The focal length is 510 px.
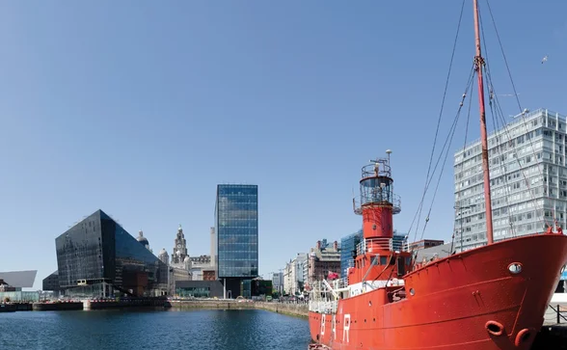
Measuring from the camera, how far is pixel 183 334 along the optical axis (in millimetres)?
66269

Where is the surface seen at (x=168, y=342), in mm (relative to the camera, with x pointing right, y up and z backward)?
(-12704, -18487, -55899)

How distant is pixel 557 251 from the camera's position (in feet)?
74.2

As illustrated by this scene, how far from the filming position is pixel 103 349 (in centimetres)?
4997

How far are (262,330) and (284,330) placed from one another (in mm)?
3265

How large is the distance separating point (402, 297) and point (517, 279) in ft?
20.2

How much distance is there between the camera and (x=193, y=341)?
188 ft

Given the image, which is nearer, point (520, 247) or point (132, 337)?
point (520, 247)

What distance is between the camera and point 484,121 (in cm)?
2553

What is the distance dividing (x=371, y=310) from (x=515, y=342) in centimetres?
803

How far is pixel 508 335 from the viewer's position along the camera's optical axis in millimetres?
22971

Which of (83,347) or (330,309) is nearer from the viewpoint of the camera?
(330,309)

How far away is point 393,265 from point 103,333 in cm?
4861

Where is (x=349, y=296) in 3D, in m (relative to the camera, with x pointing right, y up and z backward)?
(4.72, -8.73, -36.98)

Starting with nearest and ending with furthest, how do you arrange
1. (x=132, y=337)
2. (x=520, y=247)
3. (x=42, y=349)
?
(x=520, y=247) → (x=42, y=349) → (x=132, y=337)

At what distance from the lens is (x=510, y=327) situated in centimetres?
2287

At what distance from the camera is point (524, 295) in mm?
22546

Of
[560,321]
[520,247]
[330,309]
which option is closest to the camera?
[520,247]

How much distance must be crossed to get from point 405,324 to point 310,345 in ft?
62.0

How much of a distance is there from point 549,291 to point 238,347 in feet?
114

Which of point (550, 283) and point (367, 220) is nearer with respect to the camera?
point (550, 283)

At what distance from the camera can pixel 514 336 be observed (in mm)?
22999

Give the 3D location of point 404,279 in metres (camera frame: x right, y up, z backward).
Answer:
(6.08, -5.25, -26.05)
